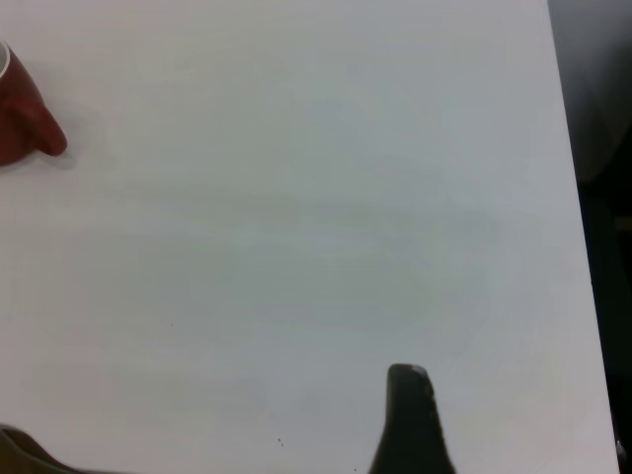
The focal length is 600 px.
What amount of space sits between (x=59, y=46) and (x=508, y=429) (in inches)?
21.82

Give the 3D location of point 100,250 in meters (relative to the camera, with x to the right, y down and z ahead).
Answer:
(-0.178, 0.007, 0.511)

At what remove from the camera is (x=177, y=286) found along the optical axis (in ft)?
1.637

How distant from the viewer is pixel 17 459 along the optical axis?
16.87 inches

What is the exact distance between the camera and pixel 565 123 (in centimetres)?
60.9

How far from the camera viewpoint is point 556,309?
19.97 inches

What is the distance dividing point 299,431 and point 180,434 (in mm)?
87

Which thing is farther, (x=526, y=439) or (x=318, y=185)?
(x=318, y=185)

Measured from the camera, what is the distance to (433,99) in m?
0.614

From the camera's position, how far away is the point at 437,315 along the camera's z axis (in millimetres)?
499

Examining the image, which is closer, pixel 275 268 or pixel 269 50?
pixel 275 268

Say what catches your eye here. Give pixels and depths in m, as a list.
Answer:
- red cup (25,114): 0.488 m

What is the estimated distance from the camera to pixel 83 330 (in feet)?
1.565

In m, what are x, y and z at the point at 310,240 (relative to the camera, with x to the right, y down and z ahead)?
(0.000, -0.001, 0.527)

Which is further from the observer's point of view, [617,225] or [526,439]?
[617,225]

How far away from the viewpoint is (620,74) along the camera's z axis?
1.033m

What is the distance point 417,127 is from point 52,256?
1.166 ft

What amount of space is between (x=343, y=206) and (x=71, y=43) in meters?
0.334
